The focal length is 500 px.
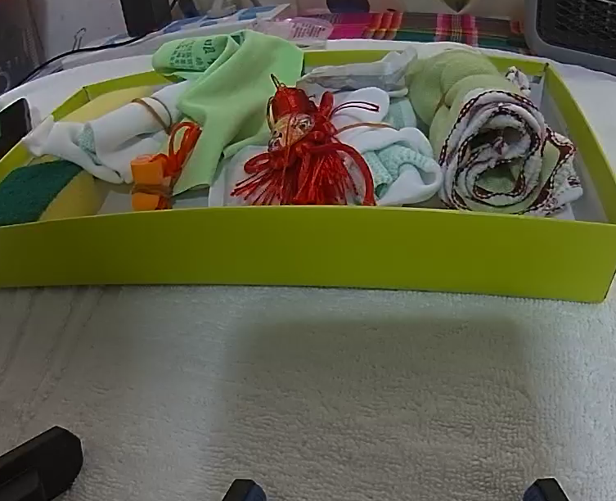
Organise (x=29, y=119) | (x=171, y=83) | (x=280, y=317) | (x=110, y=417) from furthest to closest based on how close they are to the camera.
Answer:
(x=29, y=119), (x=171, y=83), (x=280, y=317), (x=110, y=417)

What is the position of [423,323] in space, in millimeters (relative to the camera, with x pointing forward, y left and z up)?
(152, -36, -22)

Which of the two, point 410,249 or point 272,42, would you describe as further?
point 272,42

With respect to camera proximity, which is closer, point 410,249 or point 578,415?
point 578,415

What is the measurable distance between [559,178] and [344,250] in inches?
3.16

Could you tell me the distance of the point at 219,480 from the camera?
0.397 feet

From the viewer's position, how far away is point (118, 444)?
134 mm

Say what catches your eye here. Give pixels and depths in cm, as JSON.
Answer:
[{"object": "rolled towel", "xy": [501, 158], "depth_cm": 16.1}]

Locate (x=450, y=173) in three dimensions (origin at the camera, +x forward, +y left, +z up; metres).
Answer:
(0.162, -0.046, 0.026)

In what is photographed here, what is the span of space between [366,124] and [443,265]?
6.7 centimetres

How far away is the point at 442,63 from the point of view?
20.2cm

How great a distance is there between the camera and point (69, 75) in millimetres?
444

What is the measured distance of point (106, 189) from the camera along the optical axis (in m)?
0.23

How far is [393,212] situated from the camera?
14.1 centimetres

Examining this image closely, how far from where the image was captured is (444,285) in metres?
0.16

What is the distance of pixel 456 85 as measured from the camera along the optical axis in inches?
7.22

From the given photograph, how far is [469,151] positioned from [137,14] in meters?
0.46
